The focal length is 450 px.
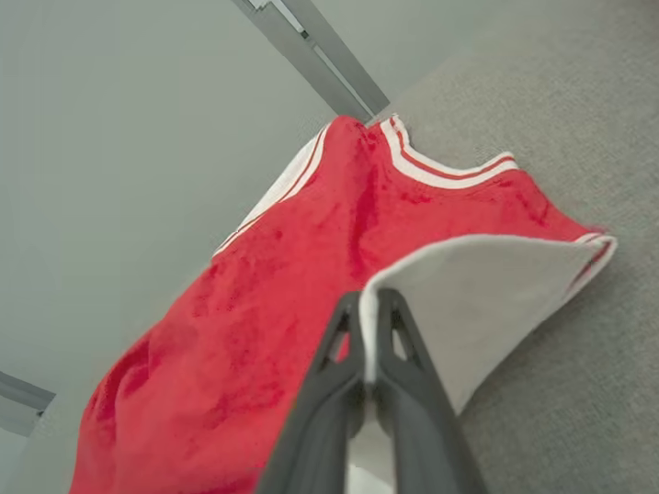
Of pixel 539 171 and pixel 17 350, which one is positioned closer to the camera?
pixel 539 171

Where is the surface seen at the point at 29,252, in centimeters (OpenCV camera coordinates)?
(-54.5, 1.0, 84.6)

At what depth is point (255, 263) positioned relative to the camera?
305mm

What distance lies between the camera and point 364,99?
0.707 m

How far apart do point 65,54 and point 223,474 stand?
2.137 feet

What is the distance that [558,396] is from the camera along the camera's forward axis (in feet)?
0.502

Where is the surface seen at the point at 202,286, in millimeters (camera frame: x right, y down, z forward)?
(-84, 27, 307)

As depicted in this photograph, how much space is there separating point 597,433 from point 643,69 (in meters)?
0.175

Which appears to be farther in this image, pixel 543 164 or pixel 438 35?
pixel 438 35

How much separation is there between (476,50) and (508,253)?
270 mm

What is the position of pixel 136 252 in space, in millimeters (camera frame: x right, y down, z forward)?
(-357, 12, 860)

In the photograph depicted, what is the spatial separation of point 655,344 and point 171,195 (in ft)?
2.491

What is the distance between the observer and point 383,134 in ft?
1.110

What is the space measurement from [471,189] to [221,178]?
60.1 centimetres

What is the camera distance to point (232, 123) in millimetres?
718

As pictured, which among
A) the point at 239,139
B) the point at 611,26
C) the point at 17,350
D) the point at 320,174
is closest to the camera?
the point at 611,26

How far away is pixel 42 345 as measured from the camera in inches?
39.12

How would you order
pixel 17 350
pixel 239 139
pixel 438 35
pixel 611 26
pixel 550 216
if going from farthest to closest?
pixel 17 350 → pixel 239 139 → pixel 438 35 → pixel 611 26 → pixel 550 216

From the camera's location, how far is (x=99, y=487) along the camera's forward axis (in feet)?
1.029

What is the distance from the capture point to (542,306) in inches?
6.06

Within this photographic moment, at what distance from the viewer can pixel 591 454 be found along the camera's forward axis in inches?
5.39

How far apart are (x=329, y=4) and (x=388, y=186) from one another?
0.438m
